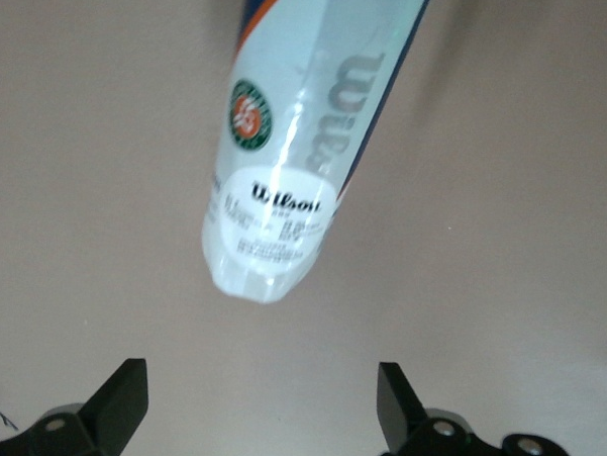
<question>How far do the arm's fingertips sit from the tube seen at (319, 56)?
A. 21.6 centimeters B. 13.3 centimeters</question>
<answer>B</answer>
